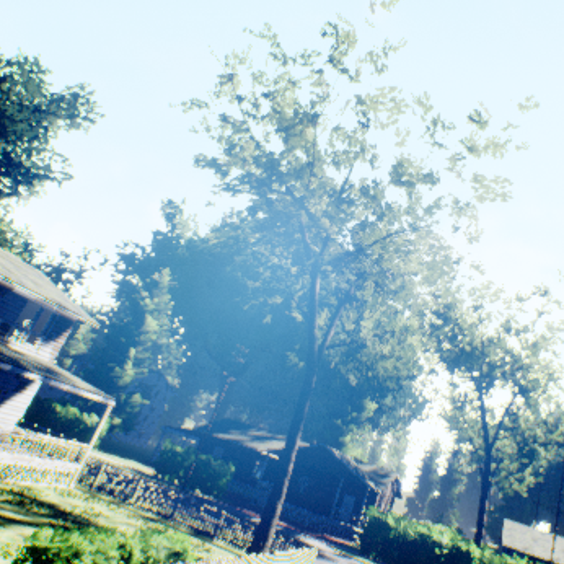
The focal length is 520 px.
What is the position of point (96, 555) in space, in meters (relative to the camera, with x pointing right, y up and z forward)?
(-3.46, -5.32, 11.57)

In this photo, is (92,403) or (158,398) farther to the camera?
(158,398)

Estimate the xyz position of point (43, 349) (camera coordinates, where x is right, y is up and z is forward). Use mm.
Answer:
(-12720, -3567, 32115)

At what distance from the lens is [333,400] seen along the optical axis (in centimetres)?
7823

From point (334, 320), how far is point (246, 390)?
56.3 meters

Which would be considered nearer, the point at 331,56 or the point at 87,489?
the point at 331,56

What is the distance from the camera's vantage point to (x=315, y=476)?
54.0 m

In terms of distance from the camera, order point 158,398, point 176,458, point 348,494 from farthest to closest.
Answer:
point 158,398
point 348,494
point 176,458

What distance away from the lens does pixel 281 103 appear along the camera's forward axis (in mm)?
24399

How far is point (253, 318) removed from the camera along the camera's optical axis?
70.0m

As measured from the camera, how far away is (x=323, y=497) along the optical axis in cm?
5287

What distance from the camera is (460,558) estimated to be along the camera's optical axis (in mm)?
36419

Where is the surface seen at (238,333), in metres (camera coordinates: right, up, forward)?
(-4.89, -6.44, 70.60)

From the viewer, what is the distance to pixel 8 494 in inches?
912

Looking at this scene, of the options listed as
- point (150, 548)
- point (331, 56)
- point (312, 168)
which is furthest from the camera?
point (312, 168)

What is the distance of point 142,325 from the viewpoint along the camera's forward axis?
60.1 metres

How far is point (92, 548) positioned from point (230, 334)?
6103cm

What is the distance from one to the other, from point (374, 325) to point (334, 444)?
17412 mm

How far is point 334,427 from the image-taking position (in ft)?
243

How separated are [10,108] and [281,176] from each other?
28.2 metres

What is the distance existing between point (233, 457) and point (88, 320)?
30.5 m

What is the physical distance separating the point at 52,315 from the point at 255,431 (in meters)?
34.5

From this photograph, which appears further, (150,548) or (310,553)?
(310,553)
